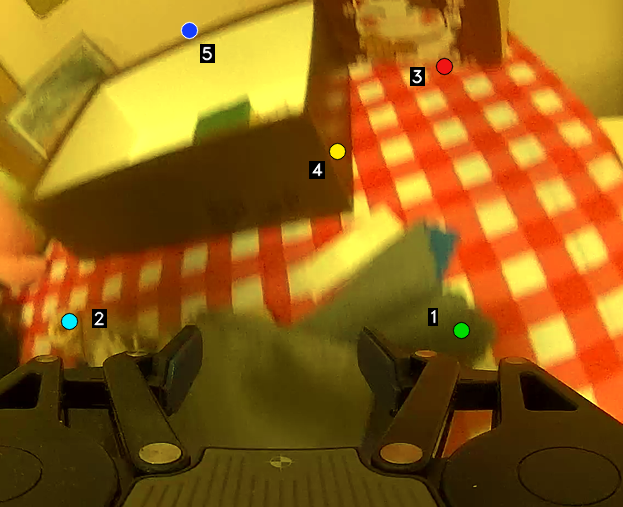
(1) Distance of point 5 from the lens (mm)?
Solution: 597 mm
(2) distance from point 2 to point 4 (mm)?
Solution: 333 mm
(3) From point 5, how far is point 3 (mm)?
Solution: 431 mm
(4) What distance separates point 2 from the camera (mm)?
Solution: 390 mm
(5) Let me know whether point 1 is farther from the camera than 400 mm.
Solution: nope
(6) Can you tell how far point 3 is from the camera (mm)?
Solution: 419 mm
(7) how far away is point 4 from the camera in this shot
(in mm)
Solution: 324 mm
